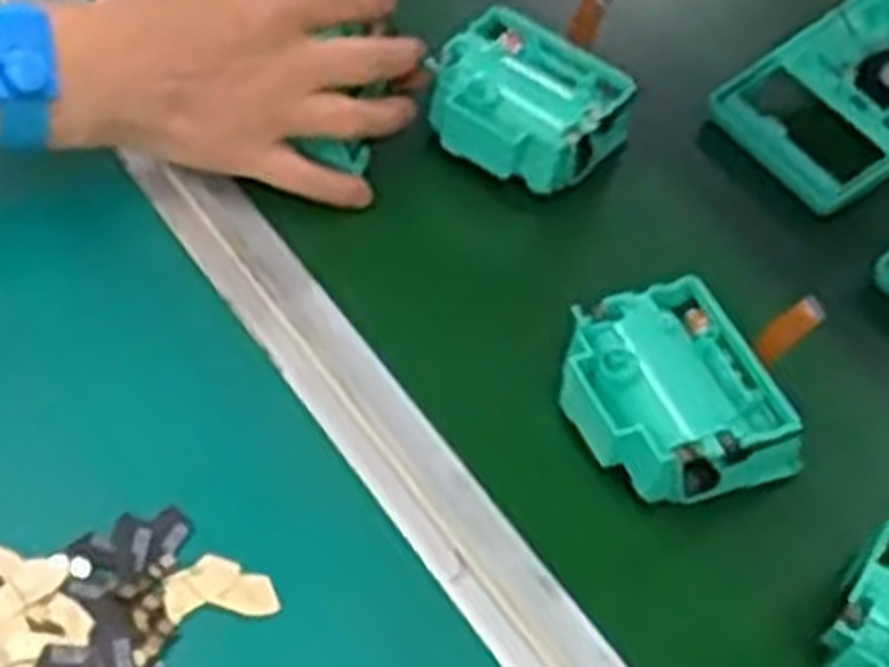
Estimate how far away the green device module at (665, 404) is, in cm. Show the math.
Opposite edges: (558, 405), (793, 407)
Real size ≈ 8.6 cm
Size in pixels = √((793 − 558)² + (407 − 405)²) = 235 px
Focal length ≈ 1340 px
Depth = focal length × real size / size in pixels = 1340 × 8.6 / 235 = 49.0 cm
